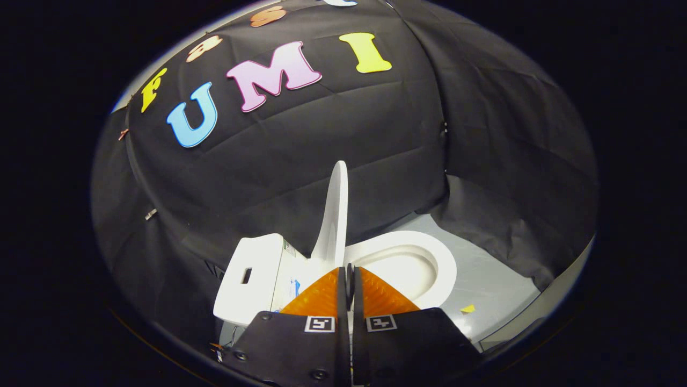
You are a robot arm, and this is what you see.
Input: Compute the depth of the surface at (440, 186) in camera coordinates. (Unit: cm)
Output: 106.7 centimeters
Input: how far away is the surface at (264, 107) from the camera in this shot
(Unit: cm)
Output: 58.8 centimeters
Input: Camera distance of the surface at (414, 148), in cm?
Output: 84.5 centimeters
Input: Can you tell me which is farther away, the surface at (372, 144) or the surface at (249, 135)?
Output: the surface at (372, 144)
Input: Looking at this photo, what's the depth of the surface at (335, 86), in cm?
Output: 59.9 centimeters
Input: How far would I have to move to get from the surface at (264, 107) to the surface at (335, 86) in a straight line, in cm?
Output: 32.5 centimeters
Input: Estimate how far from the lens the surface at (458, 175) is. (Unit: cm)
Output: 90.5 centimeters
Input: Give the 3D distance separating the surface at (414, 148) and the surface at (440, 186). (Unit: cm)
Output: 42.1 centimeters
